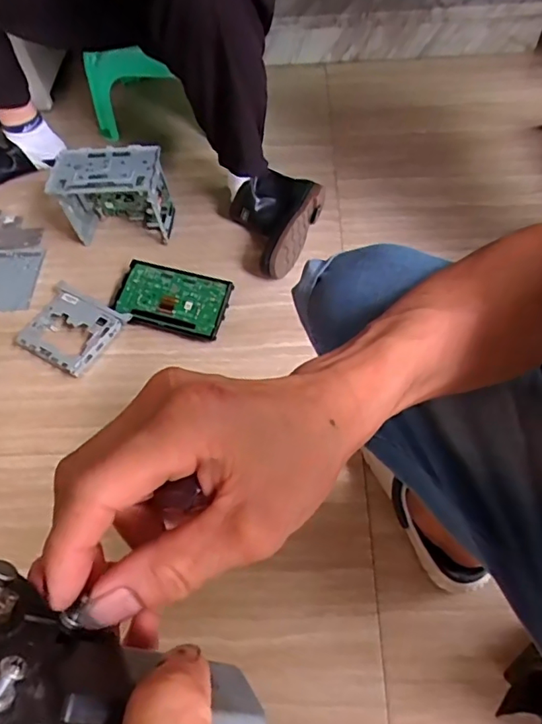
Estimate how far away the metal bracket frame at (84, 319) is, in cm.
94.9
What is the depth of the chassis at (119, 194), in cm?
101.2
